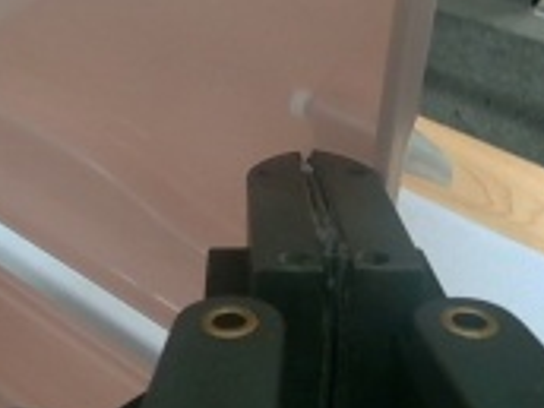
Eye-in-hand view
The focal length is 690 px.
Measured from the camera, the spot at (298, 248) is 8.6 centimetres away.
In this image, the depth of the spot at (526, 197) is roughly 41.8 centimetres.
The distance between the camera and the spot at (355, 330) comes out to 8.1 centimetres.
